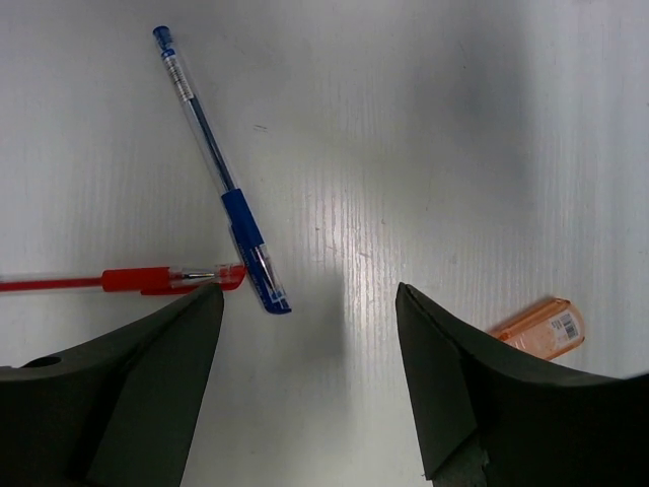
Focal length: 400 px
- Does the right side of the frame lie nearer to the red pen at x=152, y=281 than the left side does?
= no
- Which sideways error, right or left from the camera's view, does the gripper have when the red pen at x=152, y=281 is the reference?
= right
